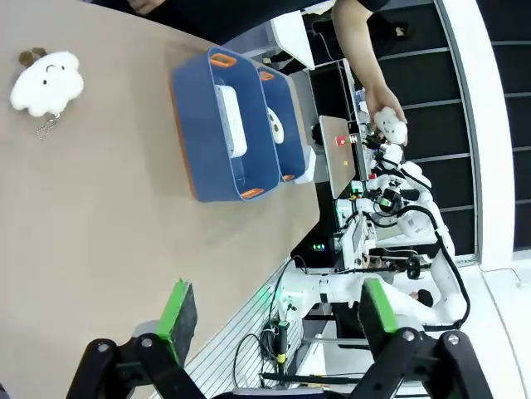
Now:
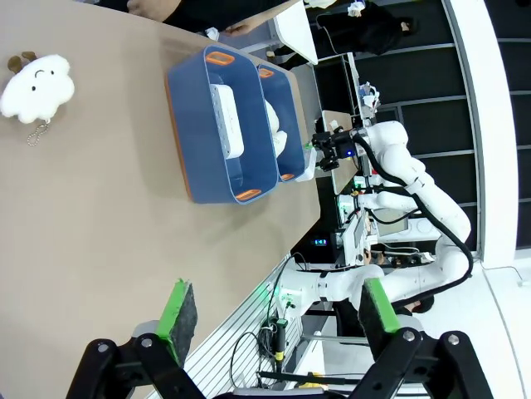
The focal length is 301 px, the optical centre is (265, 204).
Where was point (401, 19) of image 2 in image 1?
[396, 24]
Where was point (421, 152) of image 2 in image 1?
[417, 156]
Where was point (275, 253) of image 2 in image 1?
[274, 256]
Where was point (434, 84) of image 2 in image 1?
[429, 88]
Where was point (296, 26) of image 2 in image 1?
[293, 31]
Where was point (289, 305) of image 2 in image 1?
[290, 307]
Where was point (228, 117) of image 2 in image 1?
[232, 117]
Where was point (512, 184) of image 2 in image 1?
[508, 185]
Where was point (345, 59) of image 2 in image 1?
[341, 65]
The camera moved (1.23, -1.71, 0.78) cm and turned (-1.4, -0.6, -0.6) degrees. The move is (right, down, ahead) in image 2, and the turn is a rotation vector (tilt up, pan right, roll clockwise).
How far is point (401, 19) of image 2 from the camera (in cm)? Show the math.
Match in image 1: (396, 24)
Lens distortion: too large to triangulate
Depth ~ 222.7 cm
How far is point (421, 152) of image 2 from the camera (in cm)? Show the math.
Match in image 1: (417, 156)
Lens distortion: too large to triangulate
Depth ~ 387.5 cm
